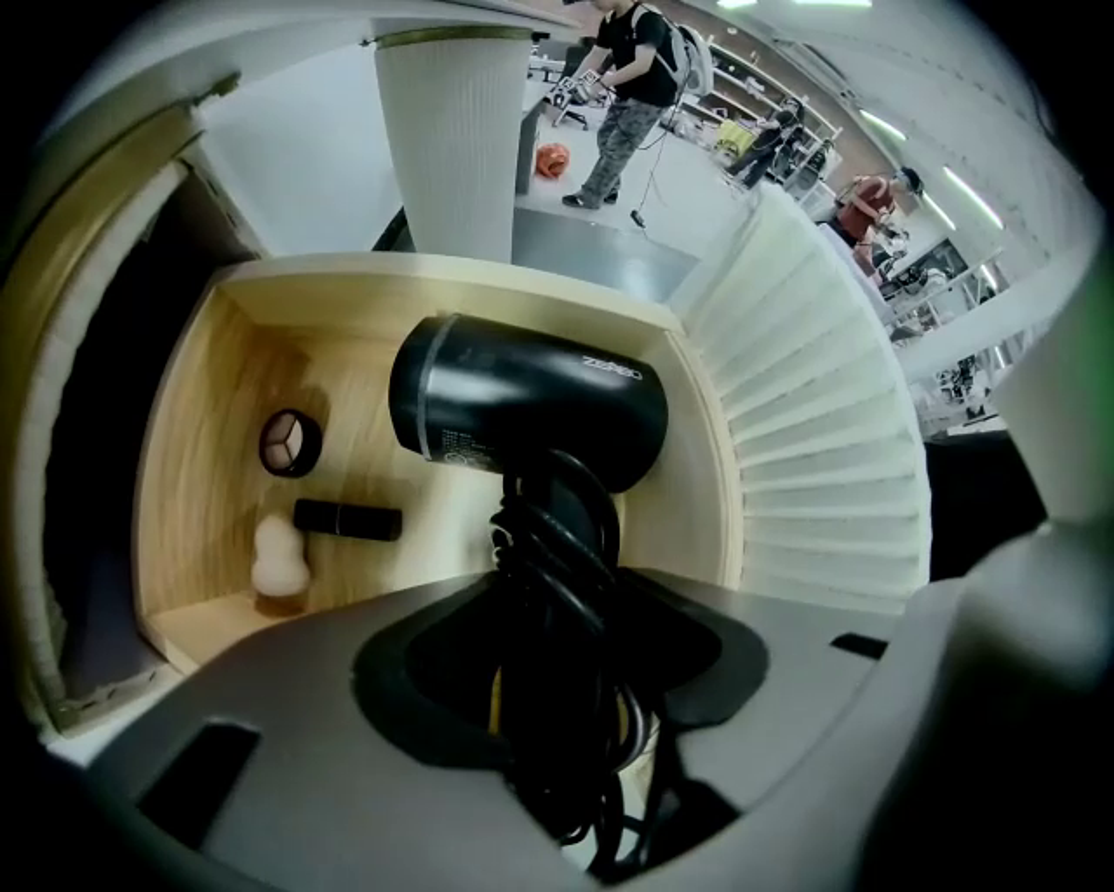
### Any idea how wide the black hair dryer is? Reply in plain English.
Around 5.4 cm across.

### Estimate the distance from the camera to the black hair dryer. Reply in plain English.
Approximately 10.7 cm.

